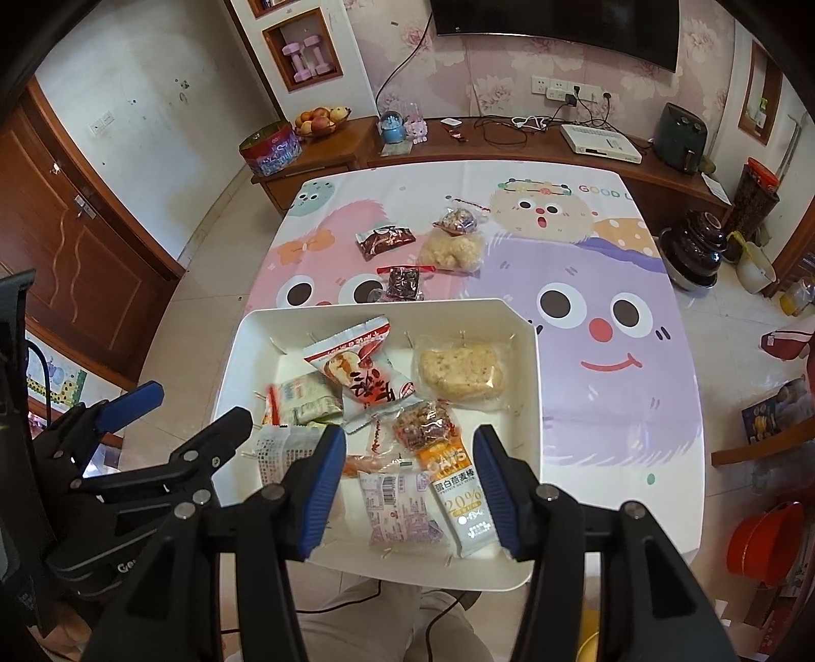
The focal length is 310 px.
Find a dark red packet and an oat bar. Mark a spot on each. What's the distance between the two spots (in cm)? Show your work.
Dark red packet: at (385, 240), depth ≈ 43.1 cm
Oat bar: at (461, 499), depth ≈ 26.6 cm
Offset across the image ≈ 31.1 cm
Depth offset = 43.1 - 26.6 = 16.5 cm
Straight-line distance = √(offset across the image² + depth offset²) = √(31.1² + 16.5²) = 35.2 cm
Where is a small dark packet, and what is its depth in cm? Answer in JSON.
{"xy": [403, 282], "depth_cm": 38.3}
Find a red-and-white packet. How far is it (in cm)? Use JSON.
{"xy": [362, 371], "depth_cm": 28.8}
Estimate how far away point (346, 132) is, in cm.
106.8
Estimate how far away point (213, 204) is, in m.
1.87
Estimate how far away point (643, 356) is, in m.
0.30
